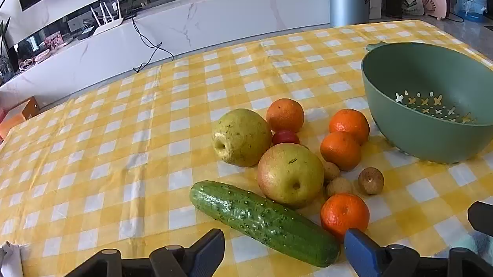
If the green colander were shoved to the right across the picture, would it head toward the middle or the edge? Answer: the edge
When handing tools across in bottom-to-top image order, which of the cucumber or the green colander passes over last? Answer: the green colander
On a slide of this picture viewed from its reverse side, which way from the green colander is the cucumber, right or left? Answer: right
